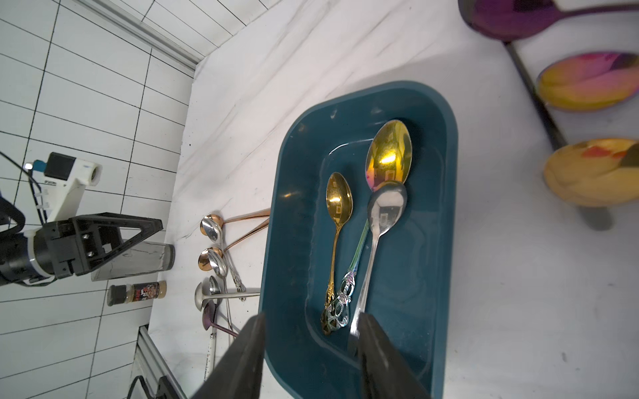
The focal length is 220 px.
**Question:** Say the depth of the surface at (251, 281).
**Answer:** 346 millimeters

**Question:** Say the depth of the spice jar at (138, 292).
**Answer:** 508 millimeters

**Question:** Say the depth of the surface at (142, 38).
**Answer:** 582 millimeters

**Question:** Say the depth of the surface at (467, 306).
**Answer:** 173 millimeters

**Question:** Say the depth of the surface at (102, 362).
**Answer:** 558 millimeters

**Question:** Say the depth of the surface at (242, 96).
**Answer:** 447 millimeters

